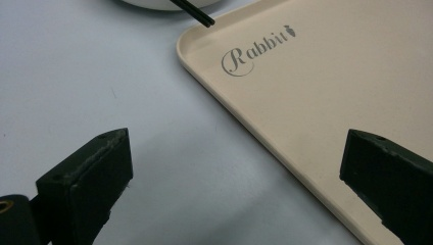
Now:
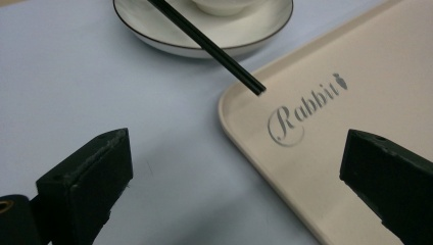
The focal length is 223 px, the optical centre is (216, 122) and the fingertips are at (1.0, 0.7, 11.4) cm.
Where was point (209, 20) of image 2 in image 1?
out of view
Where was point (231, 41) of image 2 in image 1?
out of view
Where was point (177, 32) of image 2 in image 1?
out of view
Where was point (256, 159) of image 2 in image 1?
[210, 83]
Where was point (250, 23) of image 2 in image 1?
out of view
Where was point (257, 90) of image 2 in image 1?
[207, 23]
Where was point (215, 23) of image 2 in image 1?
out of view
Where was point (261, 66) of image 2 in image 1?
[218, 16]
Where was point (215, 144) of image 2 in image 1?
[174, 76]
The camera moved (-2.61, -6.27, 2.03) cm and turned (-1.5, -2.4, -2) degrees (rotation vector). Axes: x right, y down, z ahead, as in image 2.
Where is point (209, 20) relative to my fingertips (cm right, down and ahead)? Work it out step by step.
Match in image 1: out of view, so can't triangulate
Estimated depth: about 23.9 cm
Right of the camera = (x - centre x) * depth / focal length = (209 - 216) * 23.9 / 223 = -0.8 cm
Down from the camera = (y - centre y) * depth / focal length = (20 - 122) * 23.9 / 223 = -10.9 cm
Offset = (right, down, depth) - fingertips = (-0.8, -10.9, 23.9) - (1.0, 0.7, 11.4) = (-1.8, -11.6, 12.5) cm
Is that point where the fingertips would close? no
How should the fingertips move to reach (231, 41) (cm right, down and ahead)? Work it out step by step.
Match in image 1: out of view, so can't triangulate
Estimated depth: about 22.3 cm
Right of the camera = (x - centre x) * depth / focal length = (231 - 216) * 22.3 / 223 = 1.5 cm
Down from the camera = (y - centre y) * depth / focal length = (41 - 122) * 22.3 / 223 = -8.1 cm
Offset = (right, down, depth) - fingertips = (1.5, -8.1, 22.3) - (1.0, 0.7, 11.4) = (0.5, -8.8, 10.9) cm
Is that point where the fingertips would close? no
